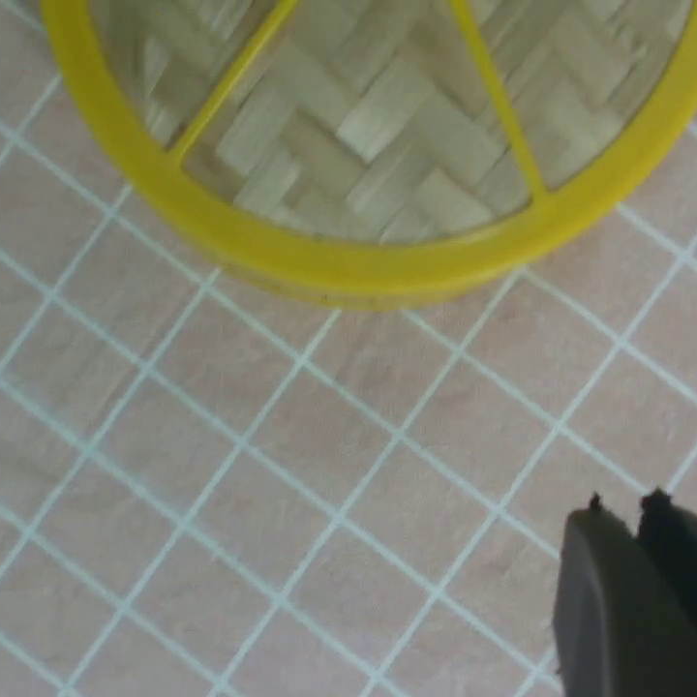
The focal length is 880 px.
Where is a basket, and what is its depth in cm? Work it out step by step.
Pixel: (374, 143)
Endpoints: (108, 153), (664, 153)
Apparent size = 664 − 108 = 556 px
Physical size ≈ 17.5 cm
Depth = focal length × physical size / apparent size = 880 × 17.5 / 556 = 27.7 cm
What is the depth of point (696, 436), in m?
0.35
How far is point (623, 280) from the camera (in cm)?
34.9
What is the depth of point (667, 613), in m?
0.09
